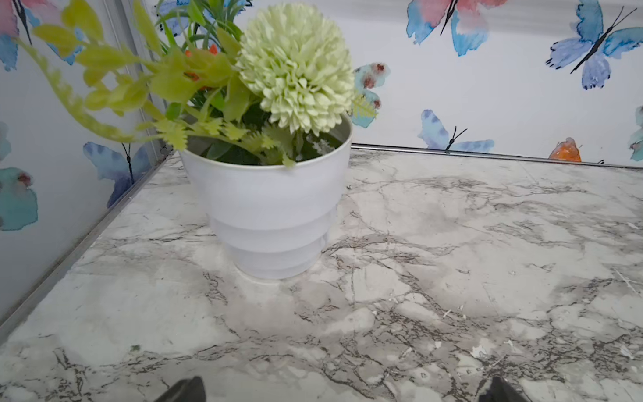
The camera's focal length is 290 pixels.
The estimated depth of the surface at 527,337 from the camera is 212 millimetres.
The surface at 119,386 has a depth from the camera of 185 millimetres.
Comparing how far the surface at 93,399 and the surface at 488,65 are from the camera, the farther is the surface at 488,65.
